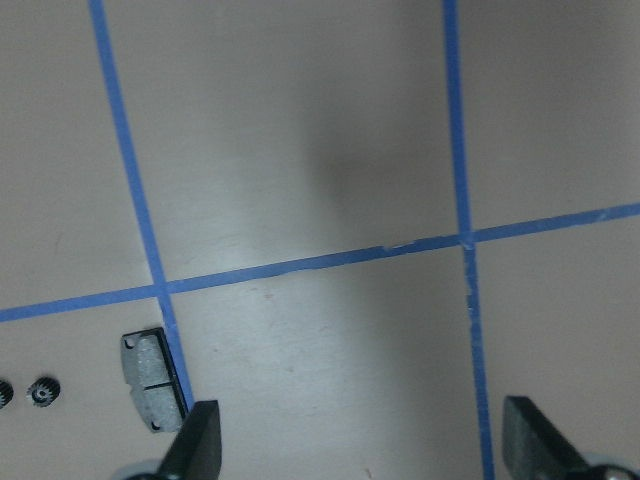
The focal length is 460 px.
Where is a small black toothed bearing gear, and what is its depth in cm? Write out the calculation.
Pixel: (43, 392)
Edges: (32, 403), (55, 380)
Span in pixels = √((55 − 32)² + (403 − 380)²) = 33 px
True span ≈ 2.8 cm
Depth = focal length × true span ÷ span in pixels = 460 × 2.8 ÷ 33 = 39.0 cm
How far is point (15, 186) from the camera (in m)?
0.35
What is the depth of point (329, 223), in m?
0.36
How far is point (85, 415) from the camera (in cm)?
39.5
